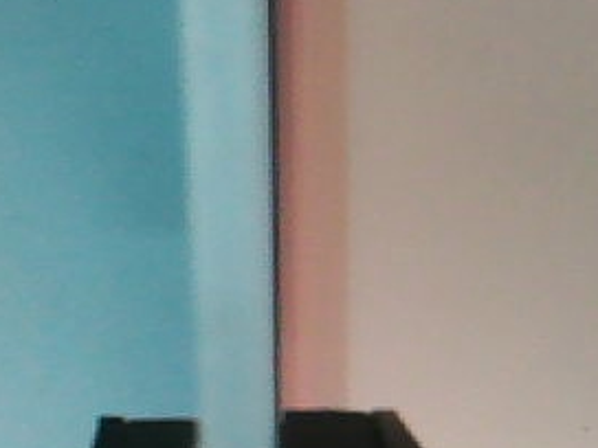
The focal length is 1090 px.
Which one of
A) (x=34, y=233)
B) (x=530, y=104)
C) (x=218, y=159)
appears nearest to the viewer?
(x=218, y=159)

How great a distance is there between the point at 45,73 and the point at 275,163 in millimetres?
69

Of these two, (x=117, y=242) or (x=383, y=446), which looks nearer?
(x=383, y=446)

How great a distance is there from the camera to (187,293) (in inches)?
9.18

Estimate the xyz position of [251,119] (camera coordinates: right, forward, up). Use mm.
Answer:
(-4, 101, 10)

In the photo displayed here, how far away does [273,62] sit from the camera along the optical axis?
0.770 feet

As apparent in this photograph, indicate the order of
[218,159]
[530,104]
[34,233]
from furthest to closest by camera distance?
[530,104] > [34,233] > [218,159]

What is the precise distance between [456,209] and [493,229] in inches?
0.43

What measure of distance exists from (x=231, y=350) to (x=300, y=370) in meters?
0.150

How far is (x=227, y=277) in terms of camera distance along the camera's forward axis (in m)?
0.102

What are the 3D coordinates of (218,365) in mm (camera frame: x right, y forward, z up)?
(-7, 101, -13)

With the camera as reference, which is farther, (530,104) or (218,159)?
(530,104)

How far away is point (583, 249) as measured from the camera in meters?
0.265

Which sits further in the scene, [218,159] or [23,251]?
[23,251]

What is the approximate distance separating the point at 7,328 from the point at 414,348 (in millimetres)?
101

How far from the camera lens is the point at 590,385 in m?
0.269

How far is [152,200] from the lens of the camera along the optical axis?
0.222 m

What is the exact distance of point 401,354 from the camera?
0.263 m

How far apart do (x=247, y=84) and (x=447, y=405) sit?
7.06 inches

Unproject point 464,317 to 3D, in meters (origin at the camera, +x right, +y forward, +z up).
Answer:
(0.040, 0.266, -0.022)

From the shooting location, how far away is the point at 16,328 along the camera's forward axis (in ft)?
0.685

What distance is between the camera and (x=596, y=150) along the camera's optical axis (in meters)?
0.261

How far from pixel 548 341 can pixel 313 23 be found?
9.7cm
